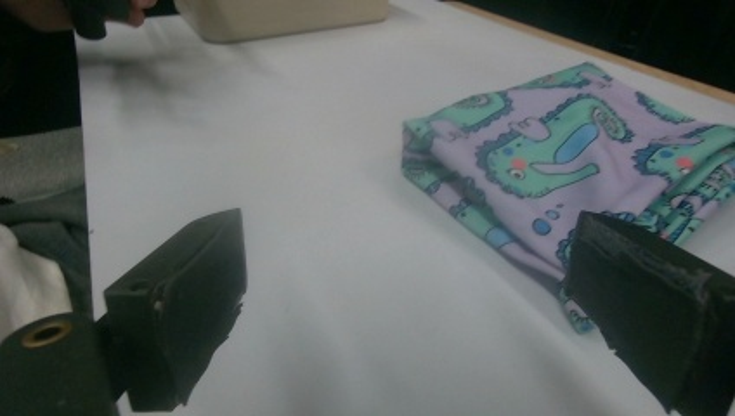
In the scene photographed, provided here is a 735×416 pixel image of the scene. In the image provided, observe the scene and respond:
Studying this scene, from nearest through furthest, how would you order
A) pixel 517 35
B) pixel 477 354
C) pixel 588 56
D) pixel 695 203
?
pixel 477 354, pixel 695 203, pixel 588 56, pixel 517 35

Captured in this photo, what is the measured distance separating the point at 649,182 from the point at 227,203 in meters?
0.218

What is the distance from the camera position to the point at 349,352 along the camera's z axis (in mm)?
151

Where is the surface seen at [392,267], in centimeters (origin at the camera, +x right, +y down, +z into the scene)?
(1.3, 2.9, 18.4)

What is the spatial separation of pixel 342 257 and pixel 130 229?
0.377 ft

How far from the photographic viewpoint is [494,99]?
0.800 feet

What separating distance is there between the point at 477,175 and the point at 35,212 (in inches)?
12.44

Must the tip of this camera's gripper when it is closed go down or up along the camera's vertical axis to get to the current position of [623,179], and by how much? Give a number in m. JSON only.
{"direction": "up", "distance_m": 0.020}

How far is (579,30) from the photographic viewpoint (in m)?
1.322

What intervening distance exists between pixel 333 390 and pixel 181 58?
38.1cm

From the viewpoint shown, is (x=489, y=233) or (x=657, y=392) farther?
(x=489, y=233)

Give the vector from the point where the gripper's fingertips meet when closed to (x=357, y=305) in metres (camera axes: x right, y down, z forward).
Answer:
(-0.013, 0.037, 0.055)

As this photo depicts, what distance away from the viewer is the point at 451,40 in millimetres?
452

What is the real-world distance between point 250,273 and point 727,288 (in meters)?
0.166

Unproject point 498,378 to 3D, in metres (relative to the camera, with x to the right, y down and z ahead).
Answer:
(0.051, 0.066, 0.144)

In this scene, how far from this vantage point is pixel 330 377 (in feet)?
0.469

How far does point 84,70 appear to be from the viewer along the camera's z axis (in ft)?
1.183

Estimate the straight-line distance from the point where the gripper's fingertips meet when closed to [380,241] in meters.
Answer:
0.085

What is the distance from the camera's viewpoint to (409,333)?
158 mm

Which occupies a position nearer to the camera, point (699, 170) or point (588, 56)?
point (699, 170)

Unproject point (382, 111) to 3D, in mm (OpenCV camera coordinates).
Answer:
(13, -78, 307)

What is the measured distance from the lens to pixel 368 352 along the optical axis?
15.1cm

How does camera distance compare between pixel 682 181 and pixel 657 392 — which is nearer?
pixel 657 392

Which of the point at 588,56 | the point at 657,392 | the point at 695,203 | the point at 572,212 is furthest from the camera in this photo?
the point at 588,56

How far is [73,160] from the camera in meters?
1.321

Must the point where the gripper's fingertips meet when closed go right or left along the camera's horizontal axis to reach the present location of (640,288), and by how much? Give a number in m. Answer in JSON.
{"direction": "right", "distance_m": 0.042}

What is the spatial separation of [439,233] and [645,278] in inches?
5.31
